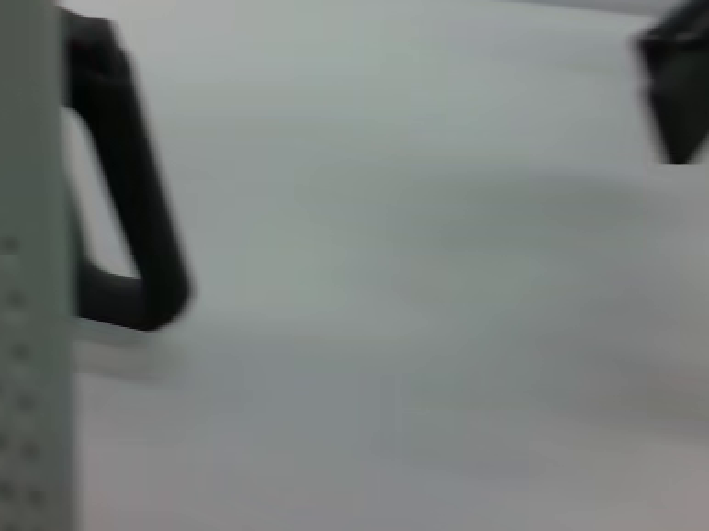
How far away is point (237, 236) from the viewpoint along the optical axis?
0.421 meters

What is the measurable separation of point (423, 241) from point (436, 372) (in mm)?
84

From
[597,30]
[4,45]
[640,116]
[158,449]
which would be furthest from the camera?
[597,30]

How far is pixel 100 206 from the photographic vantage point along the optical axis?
0.422m

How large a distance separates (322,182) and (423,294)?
0.092 m

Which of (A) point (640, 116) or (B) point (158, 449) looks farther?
(A) point (640, 116)

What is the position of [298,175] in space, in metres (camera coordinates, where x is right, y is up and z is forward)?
(-0.023, 0.038, 0.468)

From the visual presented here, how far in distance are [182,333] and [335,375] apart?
0.053m

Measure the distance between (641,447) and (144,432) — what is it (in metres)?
0.142

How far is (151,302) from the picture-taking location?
0.322 metres

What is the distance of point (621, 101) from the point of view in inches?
22.11

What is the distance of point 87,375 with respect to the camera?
340 millimetres

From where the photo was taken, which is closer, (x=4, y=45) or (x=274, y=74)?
(x=4, y=45)

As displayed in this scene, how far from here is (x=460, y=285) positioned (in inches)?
15.71

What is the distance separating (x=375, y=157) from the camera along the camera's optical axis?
0.488 meters

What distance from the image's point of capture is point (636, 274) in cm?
41.3

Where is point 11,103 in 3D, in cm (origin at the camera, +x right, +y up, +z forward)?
(-5.1, 2.4, 16.3)

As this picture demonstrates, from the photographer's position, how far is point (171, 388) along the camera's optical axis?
1.106ft

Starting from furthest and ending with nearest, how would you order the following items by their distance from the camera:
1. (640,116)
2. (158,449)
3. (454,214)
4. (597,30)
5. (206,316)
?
(597,30), (640,116), (454,214), (206,316), (158,449)

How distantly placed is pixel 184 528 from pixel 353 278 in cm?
13.5

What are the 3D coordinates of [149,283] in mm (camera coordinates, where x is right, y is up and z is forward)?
(-59, -5, 320)

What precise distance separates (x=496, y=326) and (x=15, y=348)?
22.5 cm

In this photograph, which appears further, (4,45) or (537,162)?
(537,162)
